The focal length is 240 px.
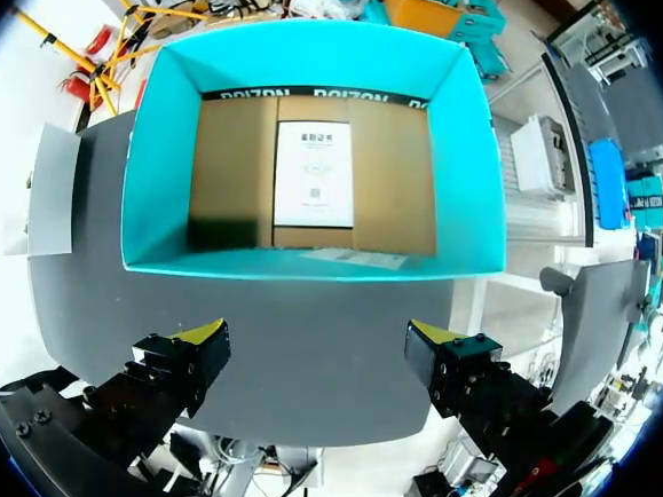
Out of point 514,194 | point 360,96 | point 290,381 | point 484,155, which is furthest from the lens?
point 514,194

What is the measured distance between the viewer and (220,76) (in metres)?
0.26

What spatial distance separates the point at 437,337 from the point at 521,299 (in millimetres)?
732

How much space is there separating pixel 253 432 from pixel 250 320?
0.842ft

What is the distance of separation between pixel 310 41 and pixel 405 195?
0.25 m

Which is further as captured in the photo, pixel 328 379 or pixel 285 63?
pixel 328 379

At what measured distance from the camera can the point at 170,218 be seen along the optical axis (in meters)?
0.27

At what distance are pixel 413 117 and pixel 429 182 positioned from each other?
113 mm

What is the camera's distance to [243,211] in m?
0.34

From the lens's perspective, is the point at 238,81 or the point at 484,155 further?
the point at 238,81

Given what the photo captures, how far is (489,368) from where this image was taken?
0.07 meters

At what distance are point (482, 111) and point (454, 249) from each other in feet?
0.61

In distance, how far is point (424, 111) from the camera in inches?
13.33

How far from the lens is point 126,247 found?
18.3 cm

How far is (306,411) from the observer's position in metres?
0.36

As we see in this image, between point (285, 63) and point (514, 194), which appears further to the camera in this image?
point (514, 194)

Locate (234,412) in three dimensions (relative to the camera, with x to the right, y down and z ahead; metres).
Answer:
(-0.178, 0.314, 0.354)

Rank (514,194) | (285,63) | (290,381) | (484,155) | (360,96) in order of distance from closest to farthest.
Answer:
1. (484,155)
2. (285,63)
3. (360,96)
4. (290,381)
5. (514,194)

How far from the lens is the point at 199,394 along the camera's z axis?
0.07 metres

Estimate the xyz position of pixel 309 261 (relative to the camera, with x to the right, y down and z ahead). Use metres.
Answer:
(-0.023, 0.014, 0.254)

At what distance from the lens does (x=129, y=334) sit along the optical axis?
0.33 meters

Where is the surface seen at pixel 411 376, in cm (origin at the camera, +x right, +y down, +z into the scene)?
(14.4, 22.6, 37.1)

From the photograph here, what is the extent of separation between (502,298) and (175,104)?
0.86 m
